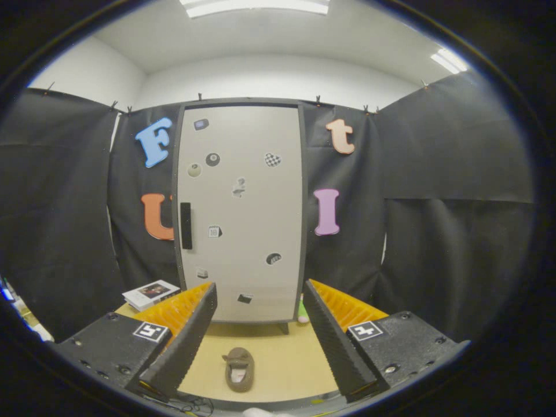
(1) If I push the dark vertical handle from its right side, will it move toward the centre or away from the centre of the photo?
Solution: Away from the centre
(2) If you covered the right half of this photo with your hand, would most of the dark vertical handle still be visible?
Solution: Yes
